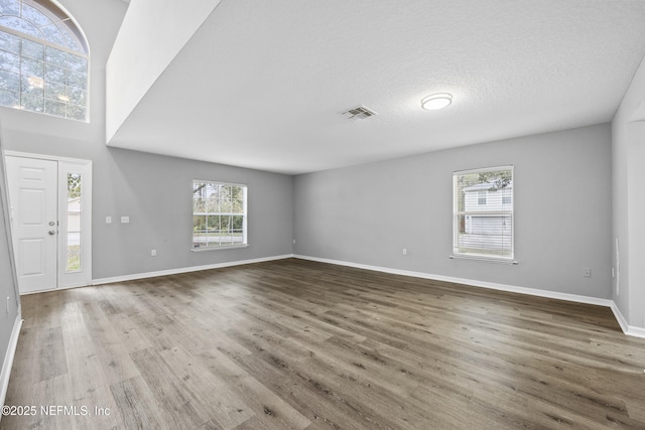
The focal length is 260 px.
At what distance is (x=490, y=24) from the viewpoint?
5.52ft

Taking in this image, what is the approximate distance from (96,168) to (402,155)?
548 cm

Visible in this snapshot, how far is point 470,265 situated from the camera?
14.7 feet

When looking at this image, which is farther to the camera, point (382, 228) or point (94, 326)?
point (382, 228)

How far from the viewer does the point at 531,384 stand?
1.81m

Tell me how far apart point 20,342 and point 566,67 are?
5284 millimetres

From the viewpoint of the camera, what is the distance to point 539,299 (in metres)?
3.66

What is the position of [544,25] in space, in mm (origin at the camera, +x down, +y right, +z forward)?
(-1222, 1433, 1694)

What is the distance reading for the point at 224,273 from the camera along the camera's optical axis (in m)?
5.32

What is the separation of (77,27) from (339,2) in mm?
5335

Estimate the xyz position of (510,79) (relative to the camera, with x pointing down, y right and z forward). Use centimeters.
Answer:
(-121, 168, 234)

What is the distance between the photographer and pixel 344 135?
397 cm

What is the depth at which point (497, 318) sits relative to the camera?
298 cm

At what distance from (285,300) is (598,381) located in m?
3.03

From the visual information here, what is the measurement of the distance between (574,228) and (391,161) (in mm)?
3072

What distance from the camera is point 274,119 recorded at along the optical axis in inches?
130

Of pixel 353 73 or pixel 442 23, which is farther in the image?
pixel 353 73

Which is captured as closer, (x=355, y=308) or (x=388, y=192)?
(x=355, y=308)

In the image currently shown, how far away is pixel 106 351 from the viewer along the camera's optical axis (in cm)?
222

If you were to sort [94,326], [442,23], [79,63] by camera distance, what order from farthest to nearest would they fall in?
[79,63] → [94,326] → [442,23]

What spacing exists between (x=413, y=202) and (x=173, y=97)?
4258mm

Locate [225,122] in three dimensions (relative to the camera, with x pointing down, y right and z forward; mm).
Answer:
(-1211, -1271, 3432)

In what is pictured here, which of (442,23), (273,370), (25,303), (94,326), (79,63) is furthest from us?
(79,63)
